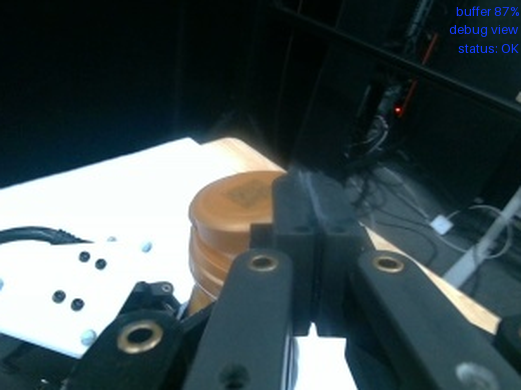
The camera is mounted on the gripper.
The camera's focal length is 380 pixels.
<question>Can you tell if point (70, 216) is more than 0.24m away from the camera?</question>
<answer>yes</answer>
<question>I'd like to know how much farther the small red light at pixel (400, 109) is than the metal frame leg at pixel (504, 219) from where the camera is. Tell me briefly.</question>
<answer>0.41m behind.</answer>
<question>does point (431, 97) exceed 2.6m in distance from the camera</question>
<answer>no</answer>
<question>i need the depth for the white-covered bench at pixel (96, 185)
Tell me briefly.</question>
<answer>Depth: 0.48m.</answer>
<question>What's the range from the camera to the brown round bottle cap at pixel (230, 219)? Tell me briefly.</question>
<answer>Its depth is about 0.10m.</answer>
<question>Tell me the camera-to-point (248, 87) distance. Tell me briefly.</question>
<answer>The camera is 1.32m from point (248, 87).</answer>
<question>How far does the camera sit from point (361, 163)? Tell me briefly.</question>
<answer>Around 1.81m.</answer>
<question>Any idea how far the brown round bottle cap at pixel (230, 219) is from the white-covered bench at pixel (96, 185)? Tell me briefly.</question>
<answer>Best guess: 0.43m.</answer>
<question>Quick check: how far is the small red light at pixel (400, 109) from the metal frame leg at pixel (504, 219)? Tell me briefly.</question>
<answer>Roughly 0.71m.</answer>
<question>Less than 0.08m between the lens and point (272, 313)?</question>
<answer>yes</answer>
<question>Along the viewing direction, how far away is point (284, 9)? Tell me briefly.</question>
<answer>Looks like 1.16m.</answer>
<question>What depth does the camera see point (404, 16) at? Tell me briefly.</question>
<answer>Looks like 1.60m.</answer>
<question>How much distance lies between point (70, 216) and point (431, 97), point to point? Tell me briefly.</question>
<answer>About 1.71m.</answer>
